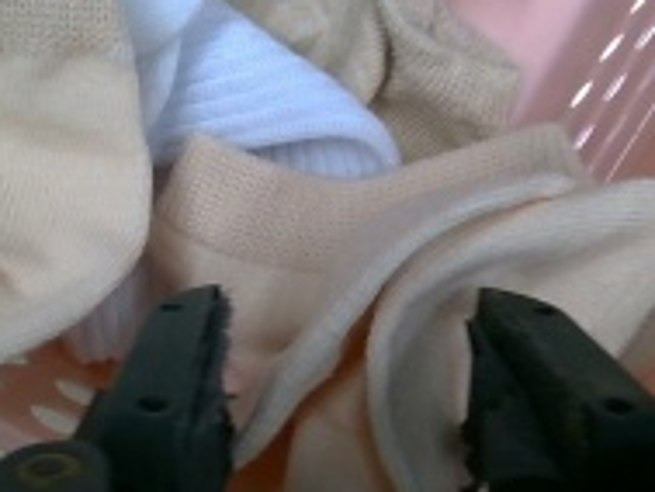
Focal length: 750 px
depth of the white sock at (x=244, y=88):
13.3 cm.
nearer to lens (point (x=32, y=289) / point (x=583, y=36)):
Point (x=32, y=289).
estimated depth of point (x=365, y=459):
8.7 cm.
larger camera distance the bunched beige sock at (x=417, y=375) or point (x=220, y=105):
Point (x=220, y=105).
